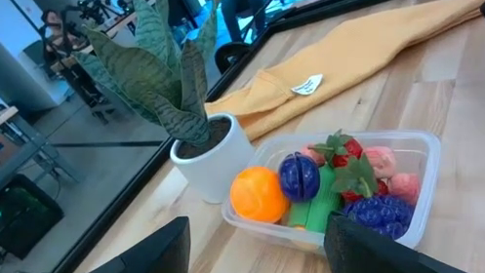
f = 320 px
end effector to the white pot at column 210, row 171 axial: 25.2 cm
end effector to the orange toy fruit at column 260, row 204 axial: 15.5 cm
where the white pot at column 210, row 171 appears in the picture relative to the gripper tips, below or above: Above
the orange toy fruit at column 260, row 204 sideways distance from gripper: Right 1.9 cm
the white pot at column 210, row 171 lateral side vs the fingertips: Left
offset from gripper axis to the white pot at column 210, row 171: Left 2.9 cm / down 6.7 cm
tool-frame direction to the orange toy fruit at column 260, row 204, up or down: Down
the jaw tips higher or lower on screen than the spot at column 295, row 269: Higher
